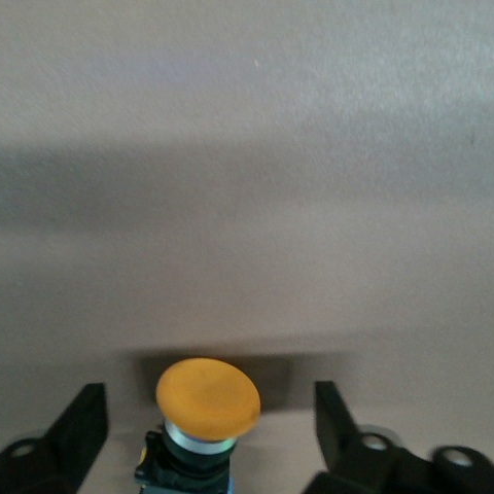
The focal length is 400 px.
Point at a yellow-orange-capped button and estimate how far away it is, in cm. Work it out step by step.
Location: (206, 395)
Endpoints: (156, 399), (259, 399)
Size in pixels = 259 - 156 = 103 px
Real size: about 3.8 cm
Depth = focal length * real size / size in pixels = 400 * 3.8 / 103 = 14.8 cm
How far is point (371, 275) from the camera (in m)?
0.15
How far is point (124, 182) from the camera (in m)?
0.14
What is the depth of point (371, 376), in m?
0.16
